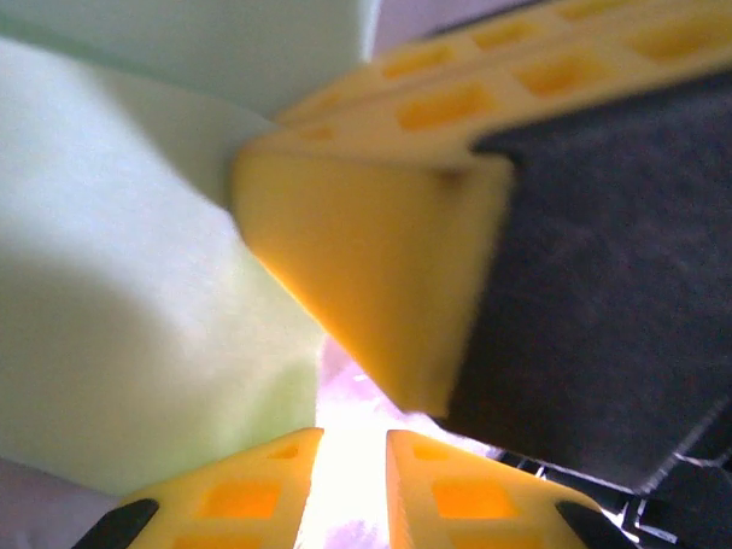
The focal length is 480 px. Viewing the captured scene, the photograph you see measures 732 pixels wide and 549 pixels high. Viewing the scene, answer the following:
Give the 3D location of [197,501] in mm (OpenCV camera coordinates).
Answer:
(-23, 32, 65)

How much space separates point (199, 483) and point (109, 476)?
0.01 metres

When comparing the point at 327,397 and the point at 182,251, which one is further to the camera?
the point at 327,397

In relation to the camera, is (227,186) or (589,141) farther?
(227,186)

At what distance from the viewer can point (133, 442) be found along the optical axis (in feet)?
0.23

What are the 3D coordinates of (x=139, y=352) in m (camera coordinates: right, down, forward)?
(-0.032, 0.011, 0.065)

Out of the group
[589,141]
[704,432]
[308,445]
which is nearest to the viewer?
[589,141]

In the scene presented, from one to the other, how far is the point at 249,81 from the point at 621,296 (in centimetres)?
5.3

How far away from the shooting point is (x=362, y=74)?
7.4cm

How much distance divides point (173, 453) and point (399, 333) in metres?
0.05

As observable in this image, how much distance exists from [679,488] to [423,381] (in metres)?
0.34

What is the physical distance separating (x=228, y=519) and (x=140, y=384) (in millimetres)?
22

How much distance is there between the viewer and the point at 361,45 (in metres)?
0.08

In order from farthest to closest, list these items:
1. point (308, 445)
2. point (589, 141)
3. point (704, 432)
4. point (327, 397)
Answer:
point (327, 397) > point (308, 445) > point (704, 432) > point (589, 141)

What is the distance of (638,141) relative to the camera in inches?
1.40

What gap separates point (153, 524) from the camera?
0.06 m

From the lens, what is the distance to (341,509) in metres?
0.13

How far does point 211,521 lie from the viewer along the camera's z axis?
0.193 ft

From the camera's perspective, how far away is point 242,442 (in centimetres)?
8.8

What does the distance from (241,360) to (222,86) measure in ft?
0.14

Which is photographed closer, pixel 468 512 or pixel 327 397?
pixel 468 512

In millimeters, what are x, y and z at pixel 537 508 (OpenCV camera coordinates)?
(23, 31, 63)

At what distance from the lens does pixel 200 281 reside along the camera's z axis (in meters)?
0.07
